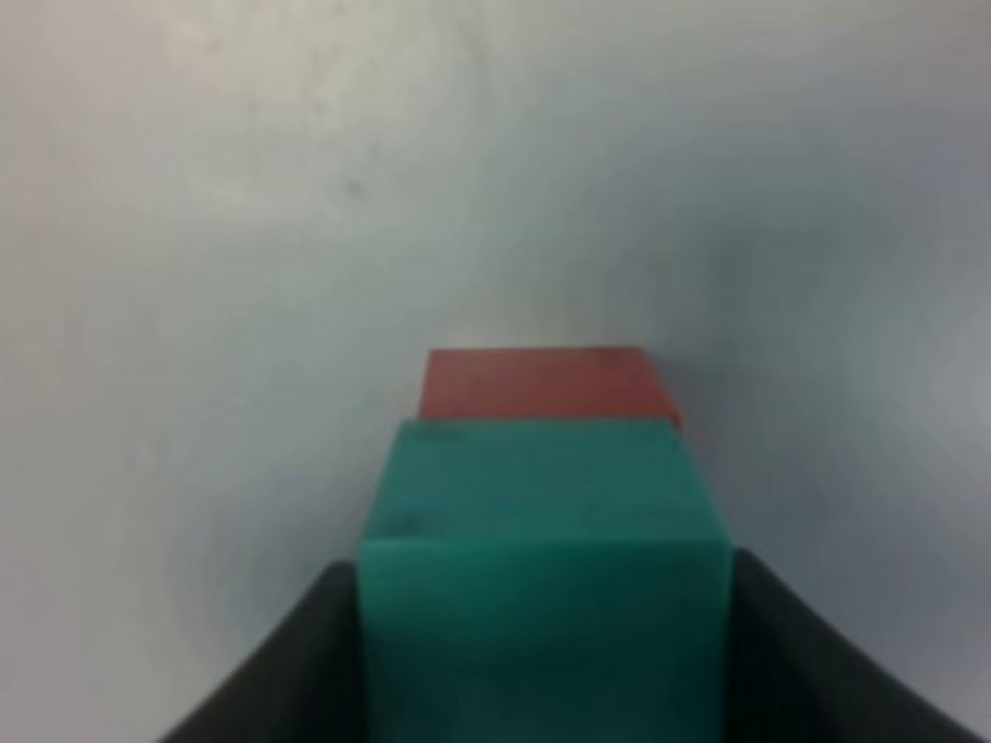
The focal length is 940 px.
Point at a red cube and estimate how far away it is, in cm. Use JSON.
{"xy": [542, 383], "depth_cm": 15.6}
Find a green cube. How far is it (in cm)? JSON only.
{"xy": [542, 542], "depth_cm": 10.8}
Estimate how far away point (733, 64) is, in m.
0.161
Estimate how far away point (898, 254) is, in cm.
17.3
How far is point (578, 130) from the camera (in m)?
0.162
